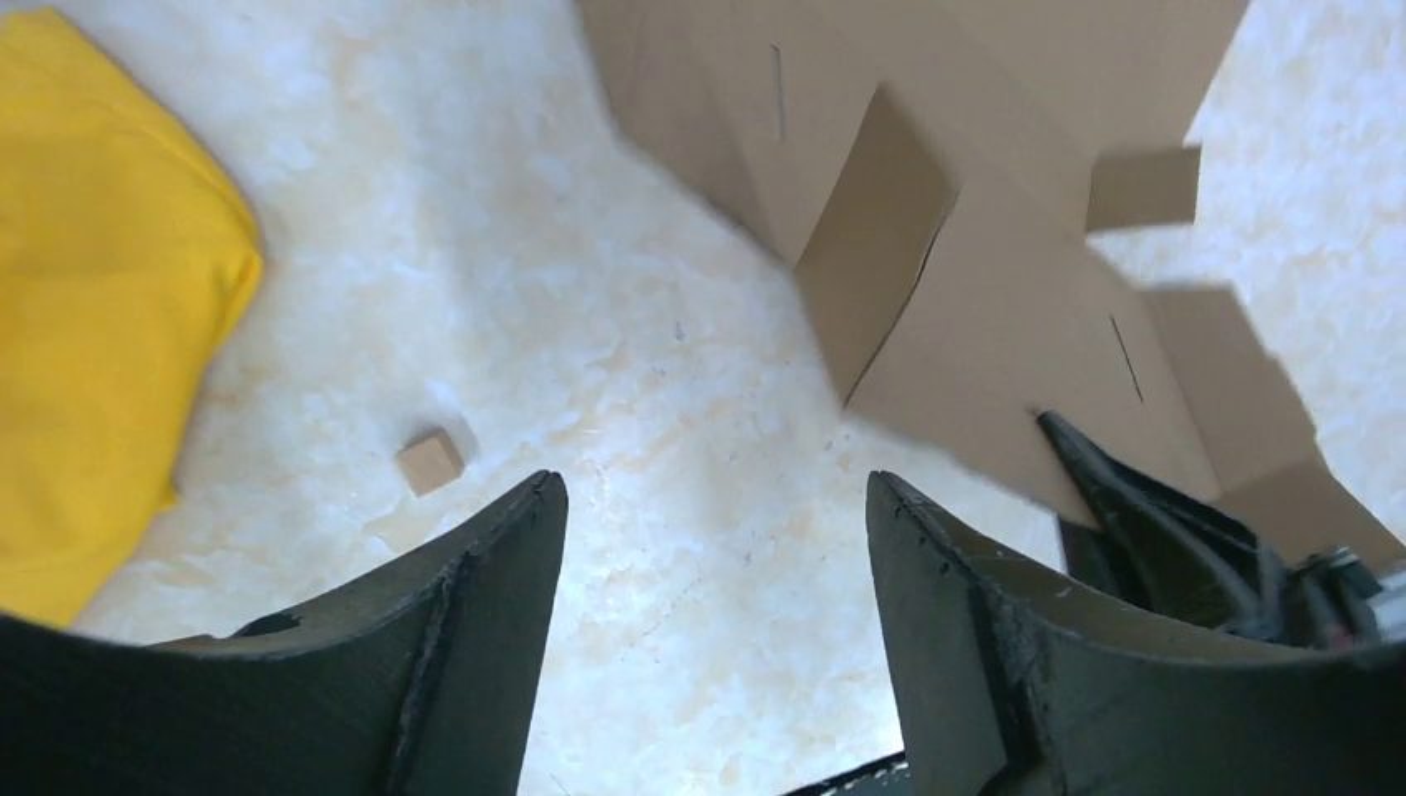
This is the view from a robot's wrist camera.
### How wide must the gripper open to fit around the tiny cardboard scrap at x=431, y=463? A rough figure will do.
1 inch.

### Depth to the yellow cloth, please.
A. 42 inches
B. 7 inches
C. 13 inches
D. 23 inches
C. 13 inches

